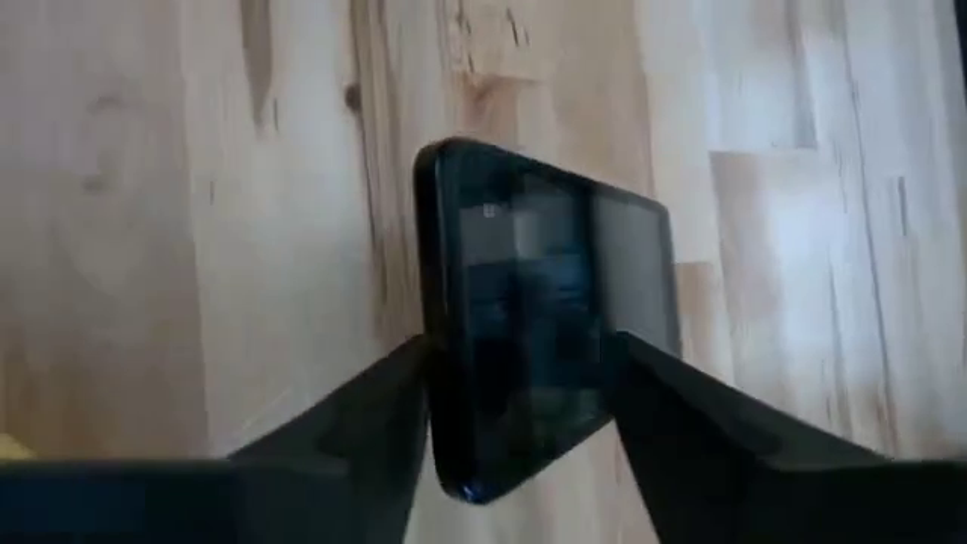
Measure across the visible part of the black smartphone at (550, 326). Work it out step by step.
Real span ≈ 6.4 cm
Endpoints: (540, 163), (559, 454)
Span in pixels = √((559 − 540)² + (454 − 163)²) = 292 px
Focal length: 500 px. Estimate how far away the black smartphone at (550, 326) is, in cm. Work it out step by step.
Depth = focal length × real span ÷ span in pixels = 500 × 6.4 ÷ 292 = 11.0 cm
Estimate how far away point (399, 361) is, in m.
0.087
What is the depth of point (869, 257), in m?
0.275
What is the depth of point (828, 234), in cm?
25.9
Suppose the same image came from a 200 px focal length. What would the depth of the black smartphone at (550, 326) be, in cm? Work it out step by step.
Depth = focal length × real span ÷ span in pixels = 200 × 6.4 ÷ 292 = 4.4 cm
